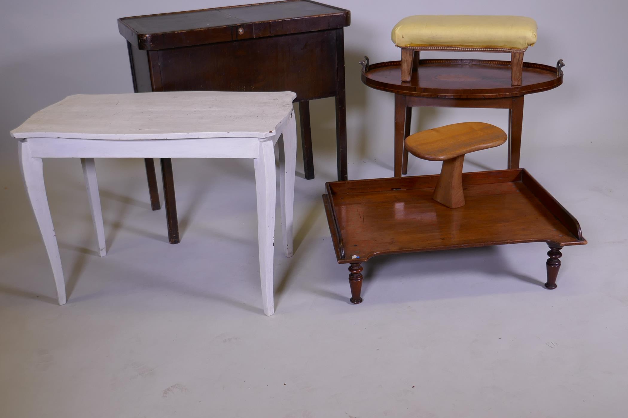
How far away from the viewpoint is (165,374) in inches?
59.4

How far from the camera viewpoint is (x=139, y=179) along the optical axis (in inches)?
109

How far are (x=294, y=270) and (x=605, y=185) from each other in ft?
4.77

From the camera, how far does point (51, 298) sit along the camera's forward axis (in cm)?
185

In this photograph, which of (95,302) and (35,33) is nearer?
(95,302)

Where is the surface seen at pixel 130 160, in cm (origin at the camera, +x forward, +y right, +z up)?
(298, -94, 25)

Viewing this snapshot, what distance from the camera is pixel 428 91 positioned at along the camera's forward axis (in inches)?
84.7

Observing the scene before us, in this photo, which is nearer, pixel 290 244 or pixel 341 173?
pixel 290 244

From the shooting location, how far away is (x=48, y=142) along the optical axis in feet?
5.08

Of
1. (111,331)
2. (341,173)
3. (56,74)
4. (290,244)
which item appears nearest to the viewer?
(111,331)

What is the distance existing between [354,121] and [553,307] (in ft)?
5.71

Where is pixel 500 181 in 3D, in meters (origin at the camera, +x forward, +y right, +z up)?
(2.18, 0.70, 0.10)

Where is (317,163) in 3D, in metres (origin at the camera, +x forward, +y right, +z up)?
(2.93, 0.02, 0.23)

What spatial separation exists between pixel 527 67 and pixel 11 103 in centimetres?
249

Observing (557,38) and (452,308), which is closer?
(452,308)

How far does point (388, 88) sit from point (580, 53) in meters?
1.48

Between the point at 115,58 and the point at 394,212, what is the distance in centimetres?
177

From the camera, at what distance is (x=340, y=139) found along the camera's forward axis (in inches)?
92.9

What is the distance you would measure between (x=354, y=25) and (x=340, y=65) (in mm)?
874

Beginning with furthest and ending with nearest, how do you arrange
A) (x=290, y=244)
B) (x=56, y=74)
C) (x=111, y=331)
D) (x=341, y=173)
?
(x=56, y=74)
(x=341, y=173)
(x=290, y=244)
(x=111, y=331)

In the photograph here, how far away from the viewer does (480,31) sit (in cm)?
208

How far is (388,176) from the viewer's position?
2.75 metres

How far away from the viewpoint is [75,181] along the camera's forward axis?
9.04 ft
